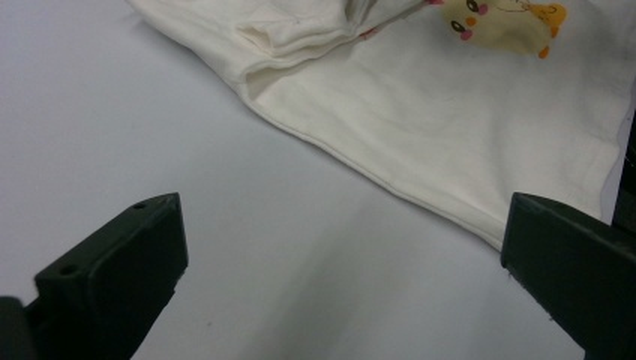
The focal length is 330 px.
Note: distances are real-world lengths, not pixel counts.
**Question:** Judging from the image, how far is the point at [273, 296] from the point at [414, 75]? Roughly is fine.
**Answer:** 0.17 m

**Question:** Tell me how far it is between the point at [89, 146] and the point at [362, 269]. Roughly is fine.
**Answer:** 0.17 m

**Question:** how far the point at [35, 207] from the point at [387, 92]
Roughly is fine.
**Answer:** 0.21 m

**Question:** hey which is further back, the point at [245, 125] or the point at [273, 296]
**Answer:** the point at [245, 125]

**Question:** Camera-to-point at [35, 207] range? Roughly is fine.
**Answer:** 0.17 m

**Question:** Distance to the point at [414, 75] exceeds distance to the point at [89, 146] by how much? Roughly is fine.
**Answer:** 0.04 m

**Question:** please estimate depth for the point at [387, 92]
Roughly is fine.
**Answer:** 0.22 m

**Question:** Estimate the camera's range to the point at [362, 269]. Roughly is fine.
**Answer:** 0.16 m

